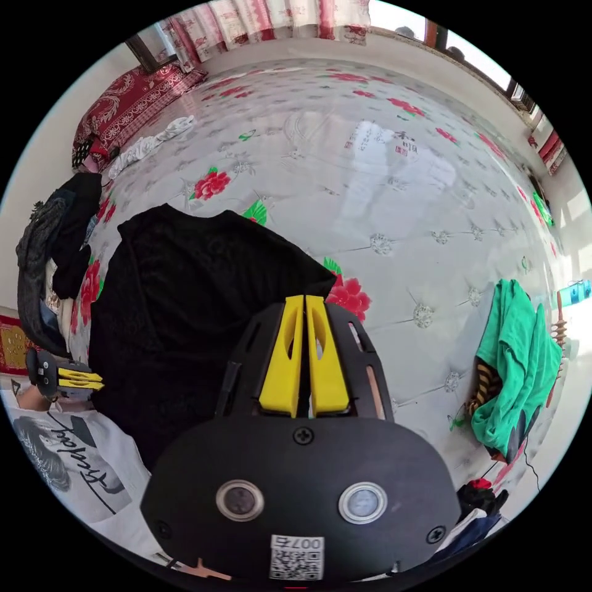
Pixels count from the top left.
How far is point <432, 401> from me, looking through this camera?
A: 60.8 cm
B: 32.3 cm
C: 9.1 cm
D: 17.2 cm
D

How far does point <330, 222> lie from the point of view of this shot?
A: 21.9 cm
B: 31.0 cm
A

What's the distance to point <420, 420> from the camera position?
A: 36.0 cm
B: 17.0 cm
B

